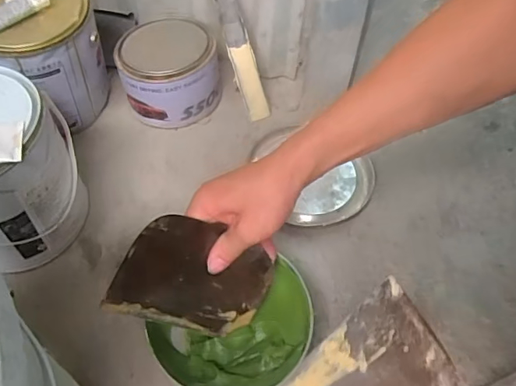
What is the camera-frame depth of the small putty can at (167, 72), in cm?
67.6
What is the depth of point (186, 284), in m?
0.45
